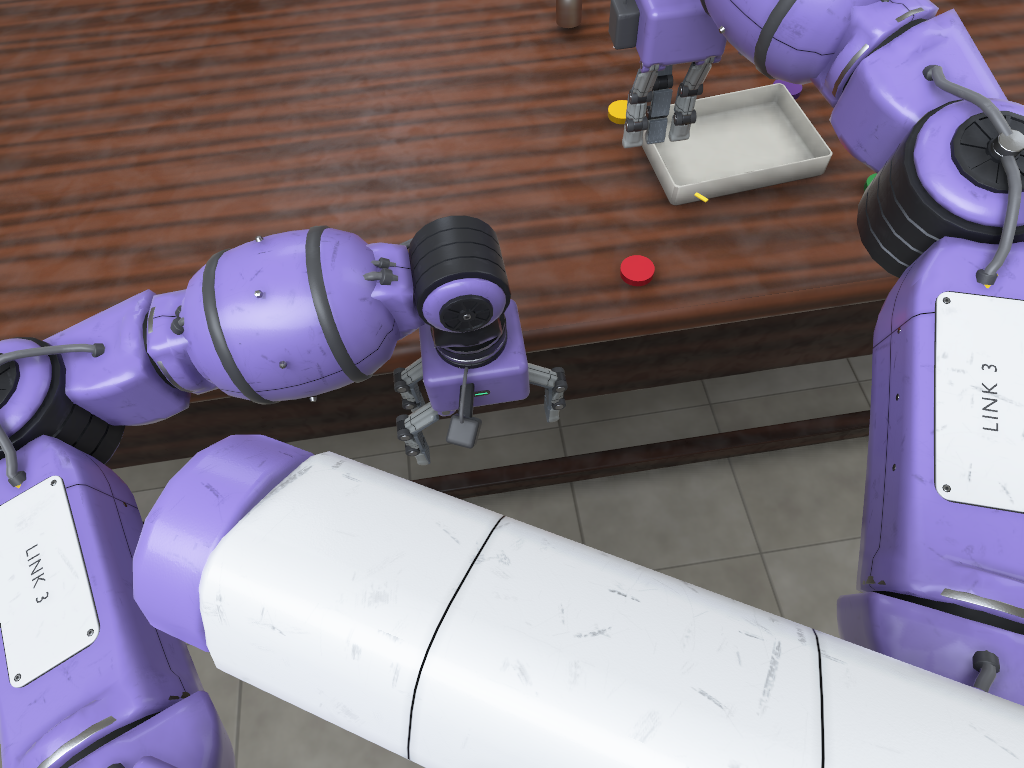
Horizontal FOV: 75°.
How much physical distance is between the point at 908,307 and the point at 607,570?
0.940 feet

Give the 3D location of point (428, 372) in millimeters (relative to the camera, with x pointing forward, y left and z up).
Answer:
(557, 70, 10)

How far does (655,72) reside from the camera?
2.117 feet

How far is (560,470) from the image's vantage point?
4.635 ft

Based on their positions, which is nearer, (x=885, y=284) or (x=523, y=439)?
(x=885, y=284)

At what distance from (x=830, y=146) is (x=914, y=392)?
2.265 feet

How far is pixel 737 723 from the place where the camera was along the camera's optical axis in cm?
18.1

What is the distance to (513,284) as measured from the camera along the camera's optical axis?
2.738 ft

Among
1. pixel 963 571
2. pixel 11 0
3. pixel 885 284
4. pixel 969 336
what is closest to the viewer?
pixel 963 571

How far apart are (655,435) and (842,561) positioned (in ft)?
1.50

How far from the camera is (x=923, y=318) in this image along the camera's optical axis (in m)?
0.38

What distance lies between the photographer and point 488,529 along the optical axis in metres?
0.23

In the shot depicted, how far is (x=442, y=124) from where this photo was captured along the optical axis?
1.00 m

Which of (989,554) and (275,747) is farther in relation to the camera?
(275,747)

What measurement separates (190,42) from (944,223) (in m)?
1.21

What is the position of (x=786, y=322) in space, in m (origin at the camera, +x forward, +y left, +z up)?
(0.889, -0.369, 0.083)

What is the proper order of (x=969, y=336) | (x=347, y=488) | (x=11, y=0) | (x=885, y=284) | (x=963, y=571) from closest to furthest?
(x=347, y=488)
(x=963, y=571)
(x=969, y=336)
(x=885, y=284)
(x=11, y=0)

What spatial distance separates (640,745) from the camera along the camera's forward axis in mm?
178

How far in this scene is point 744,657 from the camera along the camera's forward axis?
7.84 inches

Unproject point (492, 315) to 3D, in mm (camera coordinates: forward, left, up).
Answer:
(486, 14, 50)

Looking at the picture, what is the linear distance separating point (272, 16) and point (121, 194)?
1.492 ft

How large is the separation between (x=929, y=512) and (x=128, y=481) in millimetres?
1640

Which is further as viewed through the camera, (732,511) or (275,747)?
(732,511)
